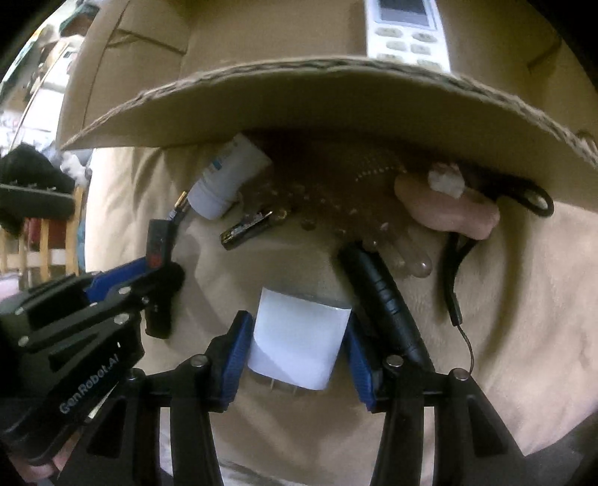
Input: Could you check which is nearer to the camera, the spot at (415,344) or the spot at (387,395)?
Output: spot at (387,395)
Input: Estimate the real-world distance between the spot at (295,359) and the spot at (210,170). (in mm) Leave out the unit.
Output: 100
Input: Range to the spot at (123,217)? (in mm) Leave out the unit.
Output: 155
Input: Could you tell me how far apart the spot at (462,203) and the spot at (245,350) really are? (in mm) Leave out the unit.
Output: 112
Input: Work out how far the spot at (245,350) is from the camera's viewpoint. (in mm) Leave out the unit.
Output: 95
